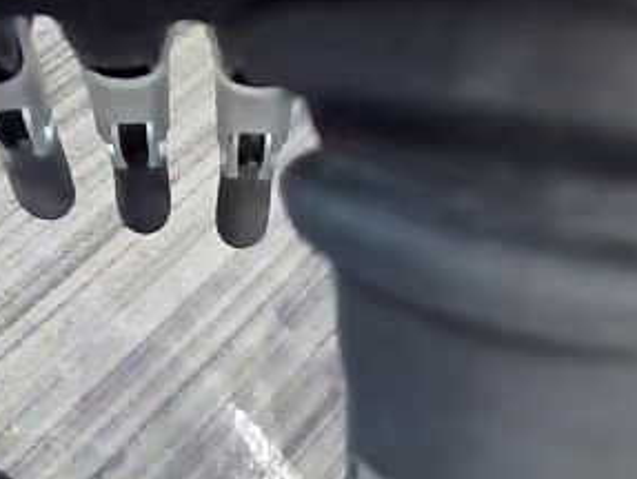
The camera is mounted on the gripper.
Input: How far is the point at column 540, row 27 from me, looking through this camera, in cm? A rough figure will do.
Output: 6 centimetres
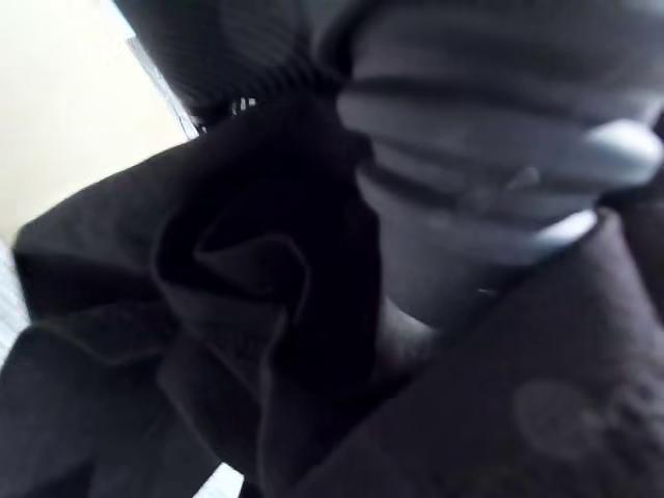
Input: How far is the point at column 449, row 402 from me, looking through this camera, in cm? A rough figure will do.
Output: 4 centimetres
